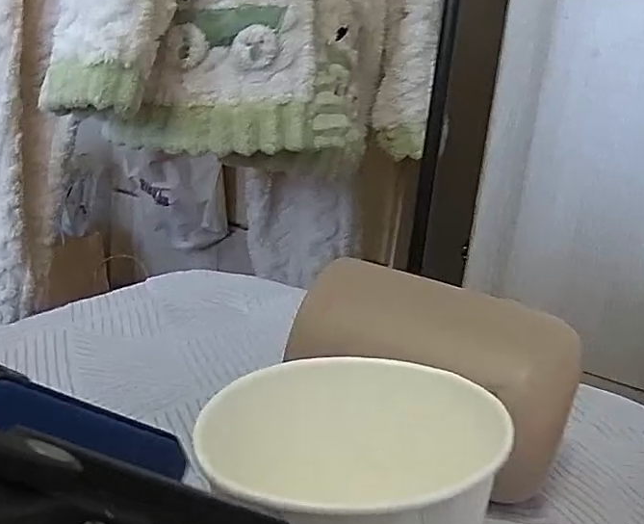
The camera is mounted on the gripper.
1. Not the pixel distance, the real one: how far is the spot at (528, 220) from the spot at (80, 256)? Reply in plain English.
They're about 90.6 cm apart.
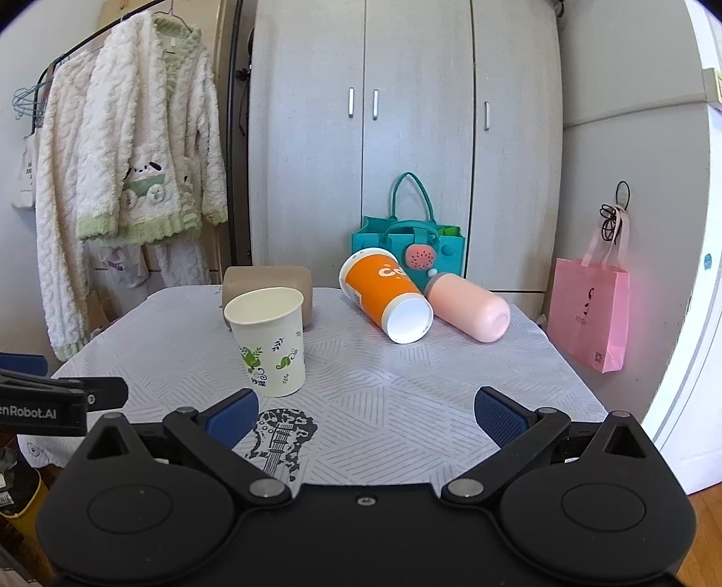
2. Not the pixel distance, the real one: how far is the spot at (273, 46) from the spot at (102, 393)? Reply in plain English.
They're about 108.1 cm apart.
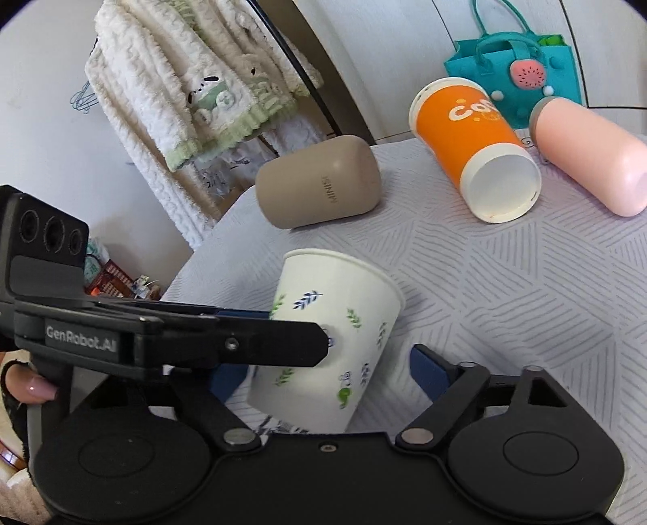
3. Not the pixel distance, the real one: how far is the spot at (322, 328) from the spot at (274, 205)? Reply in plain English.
They're about 18.2 cm apart.
